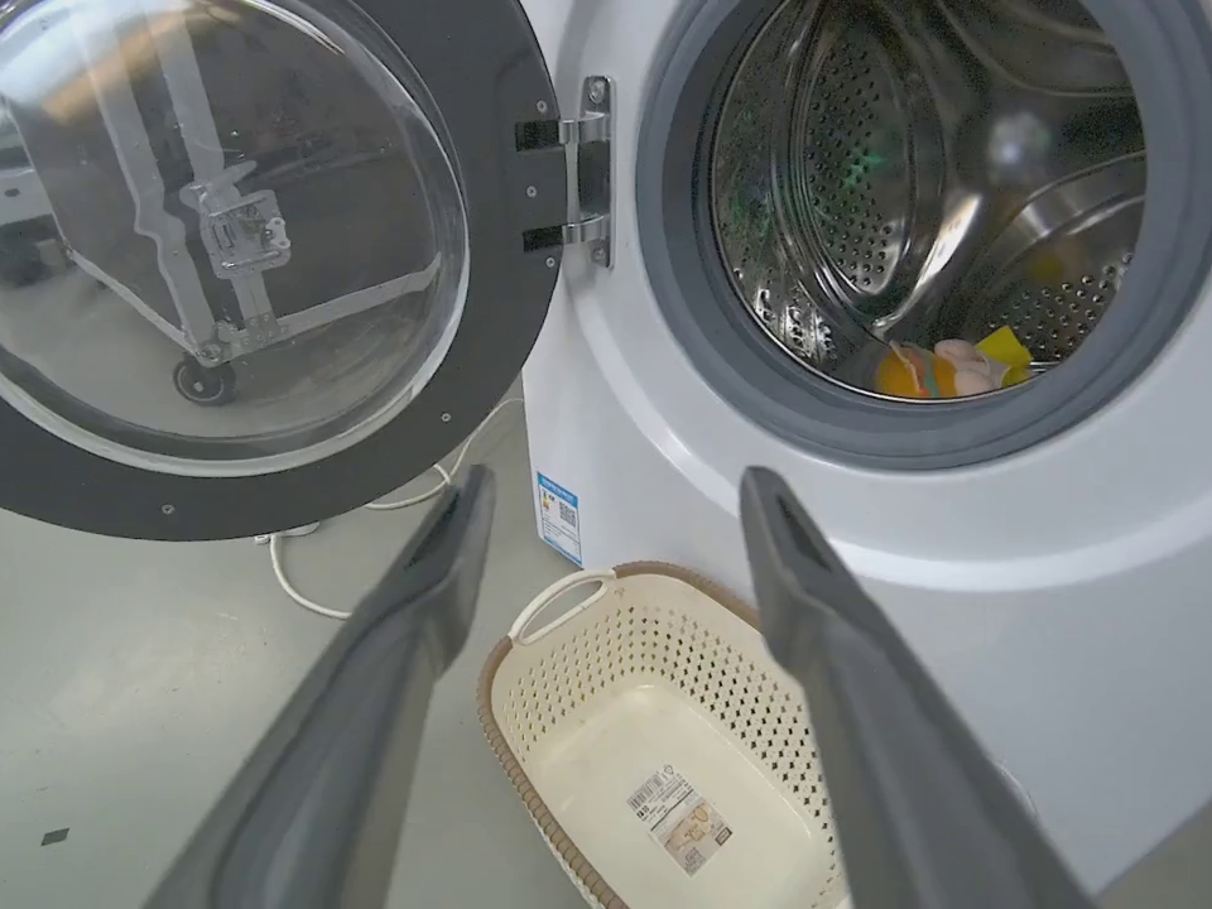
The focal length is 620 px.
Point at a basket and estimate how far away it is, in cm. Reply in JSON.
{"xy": [644, 717], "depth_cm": 61.7}
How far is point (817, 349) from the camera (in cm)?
73.5
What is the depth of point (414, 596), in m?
0.082
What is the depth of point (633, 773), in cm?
57.2
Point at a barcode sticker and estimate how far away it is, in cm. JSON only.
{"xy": [683, 822], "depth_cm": 53.5}
